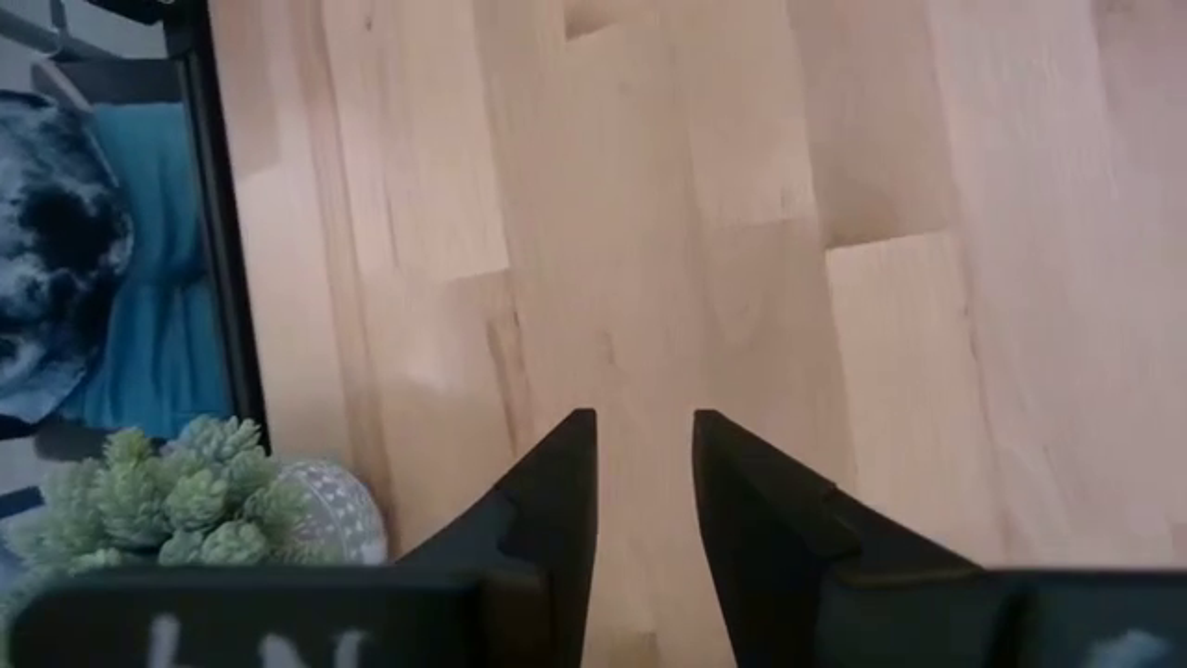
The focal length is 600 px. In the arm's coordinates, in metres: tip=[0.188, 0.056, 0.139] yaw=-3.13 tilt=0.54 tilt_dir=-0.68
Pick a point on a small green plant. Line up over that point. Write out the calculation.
Small green plant: at (191, 503)
Spot straight below the gripper: (769, 373)
Gap right in the picture ≈ -0.209 m
Gap up in the picture ≈ -0.054 m
Picture right, in the arm's axes = (cos(yaw), sin(yaw)) = (cos(-3.13), sin(-3.13)) = (-1.000, -0.012)
Picture up, in the arm's axes = (-sin(yaw), cos(yaw)) = (0.012, -1.000)
Move = gap right * picture right + gap up * picture up = -0.209 * (-1.000, -0.012) + (-0.054) * (0.012, -1.000) = (0.208, 0.057) m
New position = tip + move = (0.188, 0.056) + (0.208, 0.057) = (0.396, 0.113) m
Length of the move = sqrt(0.208^2 + 0.057^2) = 0.216 m
Lined up already (within 0.02 m)? 0.216 >= 0.02, so no
